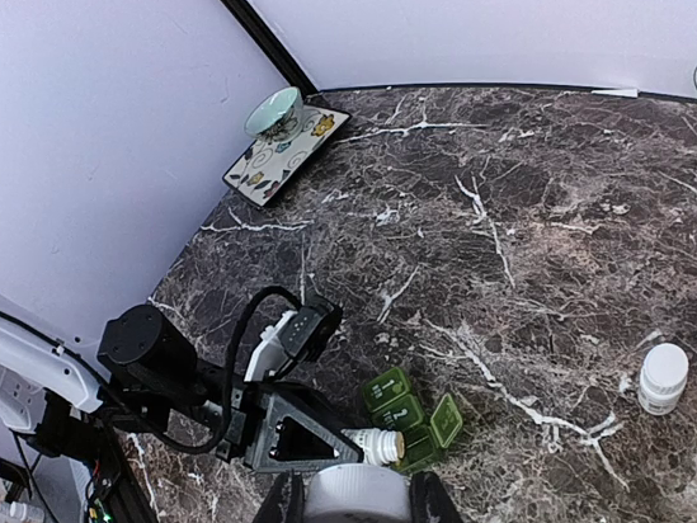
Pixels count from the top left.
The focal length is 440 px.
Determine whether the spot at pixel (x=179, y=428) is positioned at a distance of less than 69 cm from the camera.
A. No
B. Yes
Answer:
B
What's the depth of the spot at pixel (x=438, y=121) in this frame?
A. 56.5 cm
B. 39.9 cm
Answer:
A
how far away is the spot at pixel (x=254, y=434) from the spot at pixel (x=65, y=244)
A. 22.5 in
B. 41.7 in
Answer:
A
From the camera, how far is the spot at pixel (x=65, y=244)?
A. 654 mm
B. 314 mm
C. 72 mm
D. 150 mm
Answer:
A
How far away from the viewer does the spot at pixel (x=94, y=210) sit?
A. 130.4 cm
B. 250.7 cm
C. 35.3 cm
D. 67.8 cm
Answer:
D
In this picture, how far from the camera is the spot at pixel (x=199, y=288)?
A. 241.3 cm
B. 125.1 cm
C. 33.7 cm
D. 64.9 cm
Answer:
D
